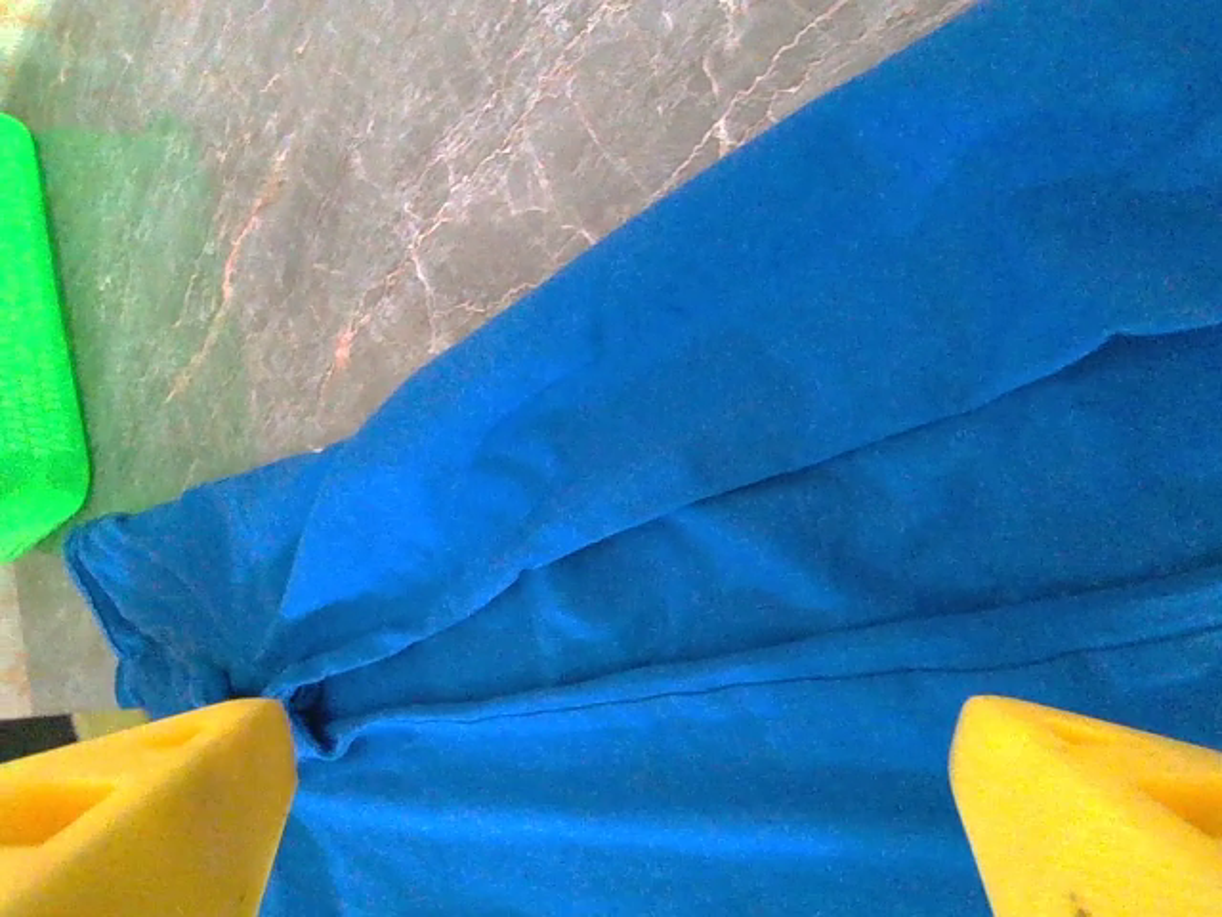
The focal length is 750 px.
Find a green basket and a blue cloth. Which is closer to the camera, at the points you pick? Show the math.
Green basket: at (44, 459), depth ≈ 49.0 cm
Blue cloth: at (625, 629), depth ≈ 23.0 cm
Compare the depths: 23.0 < 49.0
Closer to the camera: blue cloth
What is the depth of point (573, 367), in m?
0.228
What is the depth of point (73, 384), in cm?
52.0
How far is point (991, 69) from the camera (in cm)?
15.3
